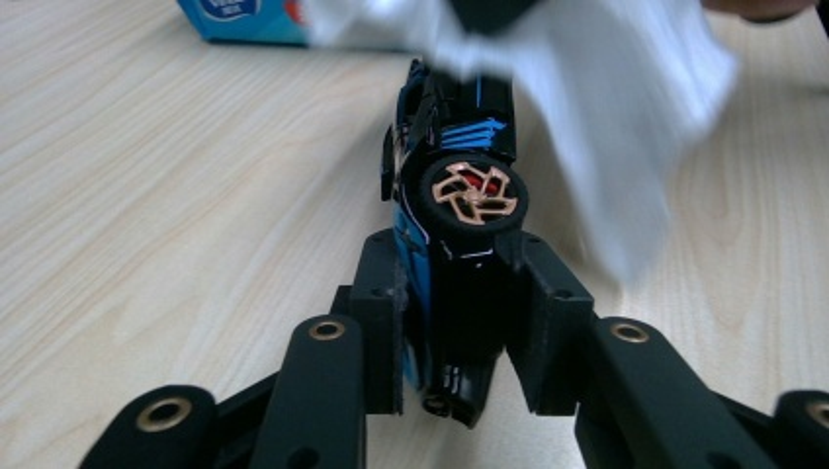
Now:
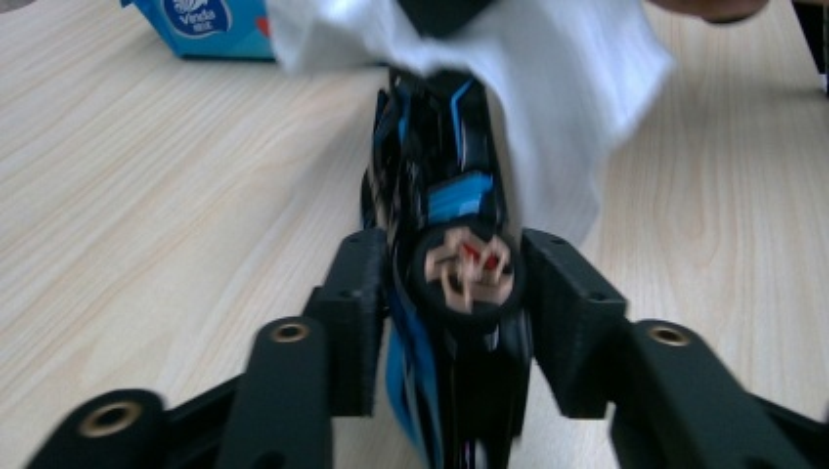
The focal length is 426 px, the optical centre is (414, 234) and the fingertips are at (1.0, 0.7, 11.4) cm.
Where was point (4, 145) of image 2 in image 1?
[39, 119]
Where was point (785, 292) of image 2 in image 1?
[811, 272]
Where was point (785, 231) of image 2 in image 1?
[810, 215]
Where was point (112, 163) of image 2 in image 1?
[142, 136]
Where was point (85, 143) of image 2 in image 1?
[116, 118]
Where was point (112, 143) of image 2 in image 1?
[142, 118]
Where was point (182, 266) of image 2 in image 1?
[211, 233]
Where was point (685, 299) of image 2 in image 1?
[710, 276]
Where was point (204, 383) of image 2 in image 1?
[234, 343]
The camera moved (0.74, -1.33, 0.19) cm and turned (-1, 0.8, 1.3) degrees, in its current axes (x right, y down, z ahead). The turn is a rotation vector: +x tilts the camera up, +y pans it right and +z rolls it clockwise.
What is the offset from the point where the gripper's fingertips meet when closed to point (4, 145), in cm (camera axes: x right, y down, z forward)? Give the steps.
Same point in image 1: (39, 119)
Lens distortion: small
Without the rotation = (39, 119) rotated by (1, -0.8, -1.3) degrees = (24, 118)
Parallax in y = 118 - 145 = -27 px
Pixels from centre = 118 - 234 = -116 px
Depth = (focal length * move down - pixels from centre * move ahead) / parallax = (426 * (-1.33) - (-116) * 0.19) / (-27) = (-566.58 - (-22.04)) / (-27) = -544.54 / (-27) = 20.2 cm
Right of the camera ≈ -19.6 cm
Down from the camera ≈ -4.3 cm
Offset = (right, down, depth) - fingertips = (-19.6, -4.3, 20.2) - (1.0, 0.7, 11.4) = (-20.6, -5.0, 8.8) cm
Is that point where the fingertips would close? no
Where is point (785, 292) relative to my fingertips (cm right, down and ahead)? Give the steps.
Same point in image 1: (811, 272)
Lens distortion: small
Without the rotation = (811, 272) rotated by (1, -0.8, -1.3) degrees = (800, 255)
Parallax in y = 255 - 292 = -37 px
Pixels from centre = 255 - 234 = 21 px
Depth = (focal length * move down - pixels from centre * move ahead) / parallax = (426 * (-1.33) - 21 * 0.19) / (-37) = (-566.58 - 3.99) / (-37) = -570.57 / (-37) = 15.4 cm
Right of the camera = (x - centre x) * depth / focal length = (785 - 414) * 15.4 / 426 = 13.4 cm
Down from the camera = (y - centre y) * depth / focal length = (292 - 234) * 15.4 / 426 = 2.1 cm
Offset = (right, down, depth) - fingertips = (13.4, 2.1, 15.4) - (1.0, 0.7, 11.4) = (12.4, 1.4, 4.0) cm
Is that point where the fingertips would close? no
